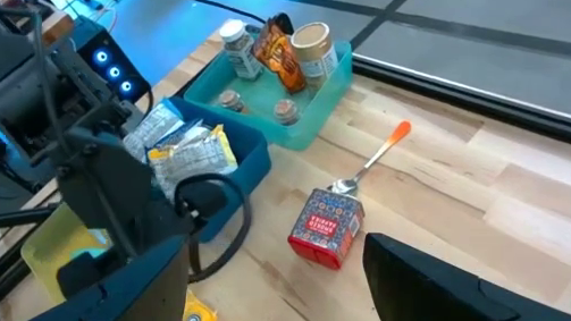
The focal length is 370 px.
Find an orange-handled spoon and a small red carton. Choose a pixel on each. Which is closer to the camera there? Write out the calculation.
Orange-handled spoon: pixel (345, 186), depth ~ 50.4 cm
Small red carton: pixel (325, 229), depth ~ 44.2 cm
Compare the depths: 44.2 < 50.4
Closer to the camera: small red carton
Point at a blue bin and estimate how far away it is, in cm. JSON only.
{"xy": [249, 146], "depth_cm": 57.9}
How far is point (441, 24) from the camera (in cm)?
178.9
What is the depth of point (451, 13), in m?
1.805
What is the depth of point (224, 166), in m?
0.543
